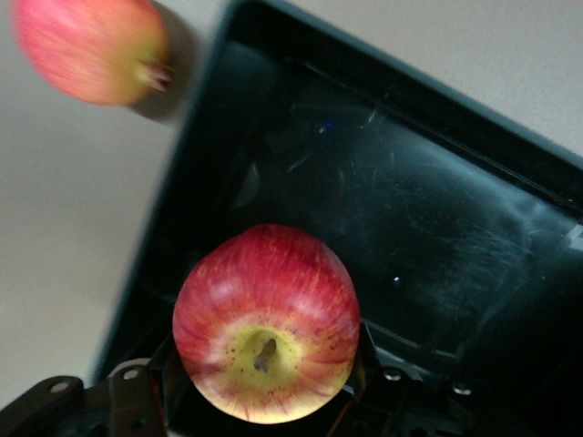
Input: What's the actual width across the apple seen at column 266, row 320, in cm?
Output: 7
